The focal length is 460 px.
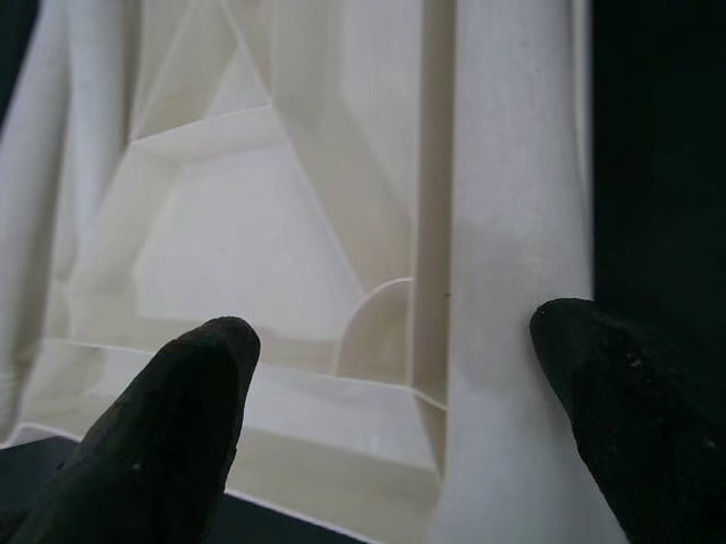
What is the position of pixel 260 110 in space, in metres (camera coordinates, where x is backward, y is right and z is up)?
(-0.185, -0.043, 0.065)

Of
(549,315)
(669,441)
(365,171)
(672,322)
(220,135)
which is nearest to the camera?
(669,441)

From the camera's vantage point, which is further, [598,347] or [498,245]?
[498,245]

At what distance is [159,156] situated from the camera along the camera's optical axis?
234 millimetres

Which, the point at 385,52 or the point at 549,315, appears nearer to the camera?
the point at 549,315

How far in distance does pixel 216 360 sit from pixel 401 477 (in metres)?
0.084

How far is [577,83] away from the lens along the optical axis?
12.0 centimetres

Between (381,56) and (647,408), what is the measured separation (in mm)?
146

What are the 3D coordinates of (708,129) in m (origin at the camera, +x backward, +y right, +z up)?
(-0.117, 0.088, 0.037)

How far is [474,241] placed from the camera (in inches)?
4.49

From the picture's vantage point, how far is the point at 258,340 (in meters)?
0.104

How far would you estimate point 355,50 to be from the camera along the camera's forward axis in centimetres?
17.5

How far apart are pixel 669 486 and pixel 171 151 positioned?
0.232 metres

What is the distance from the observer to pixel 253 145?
0.197m

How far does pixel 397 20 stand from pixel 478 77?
0.062 metres

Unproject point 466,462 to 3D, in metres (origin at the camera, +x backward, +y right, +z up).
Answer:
(-0.100, 0.022, -0.042)

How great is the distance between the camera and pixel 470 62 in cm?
12.3

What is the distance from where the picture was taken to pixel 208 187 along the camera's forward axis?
0.705 ft

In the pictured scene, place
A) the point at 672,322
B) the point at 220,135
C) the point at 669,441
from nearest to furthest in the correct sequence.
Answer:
1. the point at 669,441
2. the point at 672,322
3. the point at 220,135

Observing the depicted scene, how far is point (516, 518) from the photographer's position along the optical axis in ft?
0.310

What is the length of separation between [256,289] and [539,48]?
13.0 cm

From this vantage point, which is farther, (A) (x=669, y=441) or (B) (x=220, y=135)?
(B) (x=220, y=135)

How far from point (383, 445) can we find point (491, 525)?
5.7cm
